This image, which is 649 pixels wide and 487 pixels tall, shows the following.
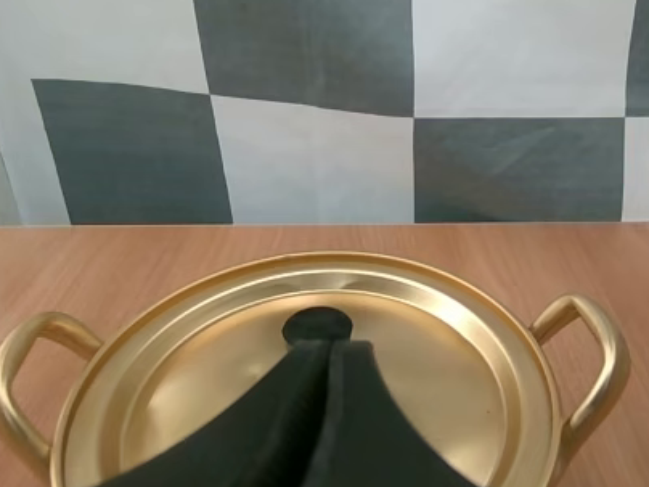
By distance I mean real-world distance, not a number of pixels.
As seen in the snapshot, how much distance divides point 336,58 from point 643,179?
0.24 m

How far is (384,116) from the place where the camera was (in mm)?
446

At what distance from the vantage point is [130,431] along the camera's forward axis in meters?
0.23

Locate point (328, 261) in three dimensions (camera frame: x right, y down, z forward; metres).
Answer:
(0.002, 0.008, 0.293)

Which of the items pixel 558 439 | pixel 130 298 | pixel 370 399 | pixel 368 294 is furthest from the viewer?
pixel 130 298

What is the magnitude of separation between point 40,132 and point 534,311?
43.0 cm

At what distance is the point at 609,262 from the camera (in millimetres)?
402

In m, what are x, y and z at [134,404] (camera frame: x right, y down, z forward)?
(-0.067, 0.057, 0.236)

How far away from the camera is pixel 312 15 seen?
43.1 centimetres

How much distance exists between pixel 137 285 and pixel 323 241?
0.411 ft

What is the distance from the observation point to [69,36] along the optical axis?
49.2cm

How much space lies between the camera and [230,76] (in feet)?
1.53

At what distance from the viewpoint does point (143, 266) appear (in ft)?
1.44

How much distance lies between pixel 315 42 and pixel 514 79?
0.14 m

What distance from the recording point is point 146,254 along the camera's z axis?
0.45m

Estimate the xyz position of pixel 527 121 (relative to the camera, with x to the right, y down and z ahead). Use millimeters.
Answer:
(147, -88, 436)

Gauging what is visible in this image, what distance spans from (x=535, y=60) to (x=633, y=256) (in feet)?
0.50

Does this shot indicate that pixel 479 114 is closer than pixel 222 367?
No

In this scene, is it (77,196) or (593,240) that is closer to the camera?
(593,240)

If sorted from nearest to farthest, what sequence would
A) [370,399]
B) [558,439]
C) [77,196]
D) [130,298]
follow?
[370,399] → [558,439] → [130,298] → [77,196]

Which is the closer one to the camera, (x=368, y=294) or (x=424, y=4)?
(x=368, y=294)

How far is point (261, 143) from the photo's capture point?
49.1 centimetres

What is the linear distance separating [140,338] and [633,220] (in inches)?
14.28
